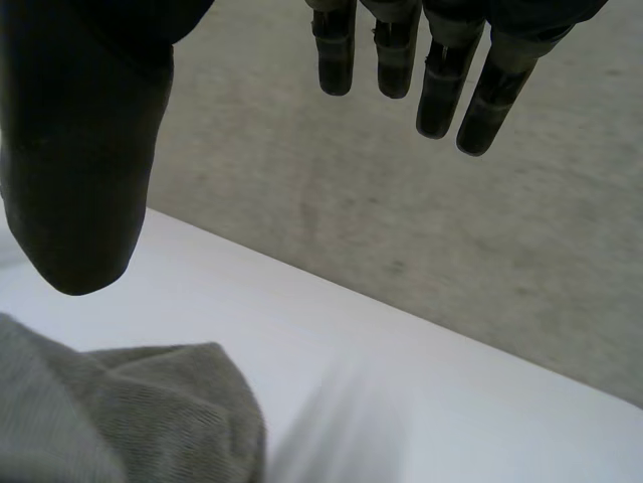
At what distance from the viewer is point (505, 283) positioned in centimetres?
64.1

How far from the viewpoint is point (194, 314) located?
502 millimetres

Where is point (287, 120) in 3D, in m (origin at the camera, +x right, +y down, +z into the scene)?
(-0.054, -0.212, 0.713)

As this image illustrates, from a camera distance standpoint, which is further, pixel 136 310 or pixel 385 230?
pixel 385 230

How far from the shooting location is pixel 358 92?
0.66 metres

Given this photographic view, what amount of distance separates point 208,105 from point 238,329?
18.38 inches

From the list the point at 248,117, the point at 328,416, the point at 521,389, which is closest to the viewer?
the point at 328,416

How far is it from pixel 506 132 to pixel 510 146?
2.2 centimetres

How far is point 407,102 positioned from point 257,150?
28.4 cm

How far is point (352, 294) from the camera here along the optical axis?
2.327ft

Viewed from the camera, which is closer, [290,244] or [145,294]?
[145,294]

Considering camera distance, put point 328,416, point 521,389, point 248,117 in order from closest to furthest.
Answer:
point 328,416, point 521,389, point 248,117

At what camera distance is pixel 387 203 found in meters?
0.68

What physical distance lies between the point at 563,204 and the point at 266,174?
0.50 m

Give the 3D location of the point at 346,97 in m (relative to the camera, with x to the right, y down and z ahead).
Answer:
(0.048, -0.239, 0.671)

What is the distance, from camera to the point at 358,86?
66.1cm

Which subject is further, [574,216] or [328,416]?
[574,216]

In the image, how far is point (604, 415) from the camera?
559 mm

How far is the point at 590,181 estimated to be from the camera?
577 millimetres

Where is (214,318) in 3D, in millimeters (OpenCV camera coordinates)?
(-132, 103, 507)

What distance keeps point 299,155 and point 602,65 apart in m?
0.47

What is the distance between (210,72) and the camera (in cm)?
74.8

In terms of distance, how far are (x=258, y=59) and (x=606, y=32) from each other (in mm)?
533
